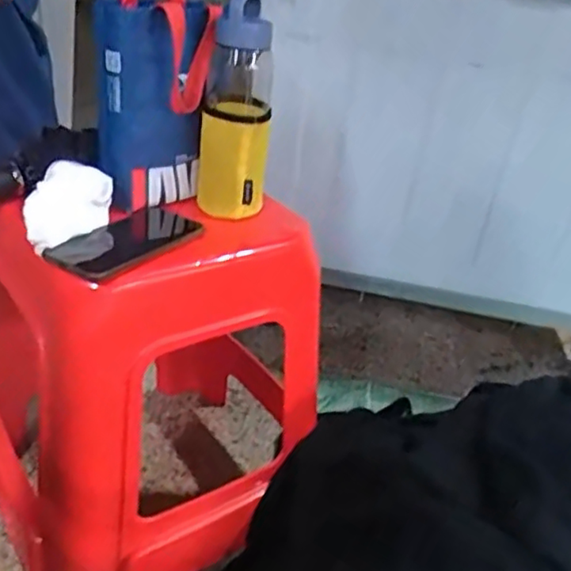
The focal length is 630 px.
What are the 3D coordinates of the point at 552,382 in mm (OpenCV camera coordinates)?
(329, 120, 775)

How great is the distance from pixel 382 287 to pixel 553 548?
0.725 m

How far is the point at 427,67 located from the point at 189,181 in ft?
1.835

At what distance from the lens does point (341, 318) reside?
141.5cm

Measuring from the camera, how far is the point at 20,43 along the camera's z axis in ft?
3.172

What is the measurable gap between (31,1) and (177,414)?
70.7cm

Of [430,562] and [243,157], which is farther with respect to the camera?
[243,157]

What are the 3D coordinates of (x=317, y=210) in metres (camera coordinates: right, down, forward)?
(0.060, -0.139, 1.154)

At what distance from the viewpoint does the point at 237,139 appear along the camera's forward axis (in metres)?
0.646

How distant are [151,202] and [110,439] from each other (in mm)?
253

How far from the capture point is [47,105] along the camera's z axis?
1.036 meters

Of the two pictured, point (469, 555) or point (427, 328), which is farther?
point (427, 328)

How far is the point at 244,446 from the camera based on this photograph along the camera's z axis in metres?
1.058

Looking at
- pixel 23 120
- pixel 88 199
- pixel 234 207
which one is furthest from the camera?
pixel 23 120

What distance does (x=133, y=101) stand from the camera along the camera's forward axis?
62.5 cm

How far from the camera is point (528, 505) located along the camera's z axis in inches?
22.00

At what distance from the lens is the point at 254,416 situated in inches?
43.69

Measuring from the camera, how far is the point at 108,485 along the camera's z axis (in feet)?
2.083

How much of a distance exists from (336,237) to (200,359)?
34.7cm

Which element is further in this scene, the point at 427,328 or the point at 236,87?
the point at 427,328

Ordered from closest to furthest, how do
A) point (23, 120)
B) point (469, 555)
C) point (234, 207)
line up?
point (469, 555)
point (234, 207)
point (23, 120)

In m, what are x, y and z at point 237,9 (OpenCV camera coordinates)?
(-0.046, -0.267, 0.601)

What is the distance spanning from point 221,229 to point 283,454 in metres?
0.311
